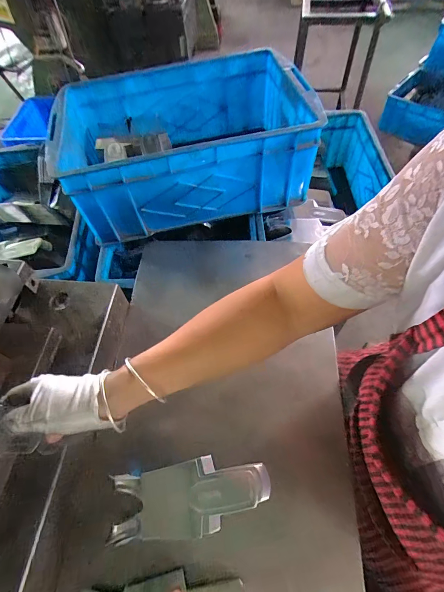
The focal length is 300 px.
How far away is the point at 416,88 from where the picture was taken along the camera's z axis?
4.530 ft

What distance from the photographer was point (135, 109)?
0.667 m

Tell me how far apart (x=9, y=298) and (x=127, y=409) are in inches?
10.29

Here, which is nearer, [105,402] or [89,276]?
[105,402]

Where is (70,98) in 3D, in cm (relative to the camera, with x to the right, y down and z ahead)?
(-30.7, -39.9, 60.8)

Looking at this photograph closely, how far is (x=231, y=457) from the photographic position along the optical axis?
1.293 ft

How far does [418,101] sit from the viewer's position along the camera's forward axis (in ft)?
4.474

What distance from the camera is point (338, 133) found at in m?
0.811

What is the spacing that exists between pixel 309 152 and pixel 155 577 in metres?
0.638

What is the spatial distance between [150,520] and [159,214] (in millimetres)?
469

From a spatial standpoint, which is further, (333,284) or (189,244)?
(189,244)

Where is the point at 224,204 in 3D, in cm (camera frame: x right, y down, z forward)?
(0.5, -17.8, 58.7)

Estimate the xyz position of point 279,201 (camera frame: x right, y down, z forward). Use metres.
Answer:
(0.115, -0.190, 0.602)

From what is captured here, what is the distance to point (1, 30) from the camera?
1199mm

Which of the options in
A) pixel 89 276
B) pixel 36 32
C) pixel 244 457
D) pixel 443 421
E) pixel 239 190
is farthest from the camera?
pixel 36 32

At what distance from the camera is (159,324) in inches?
21.04

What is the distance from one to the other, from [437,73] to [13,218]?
177.1 centimetres

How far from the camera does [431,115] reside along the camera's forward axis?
1402 mm

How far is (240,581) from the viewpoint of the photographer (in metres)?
0.339

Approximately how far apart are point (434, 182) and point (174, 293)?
1.390 feet

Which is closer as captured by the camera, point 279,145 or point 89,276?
point 279,145

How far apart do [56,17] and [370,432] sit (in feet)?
5.524

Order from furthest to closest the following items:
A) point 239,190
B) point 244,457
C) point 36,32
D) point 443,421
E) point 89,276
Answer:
point 36,32 → point 89,276 → point 239,190 → point 244,457 → point 443,421
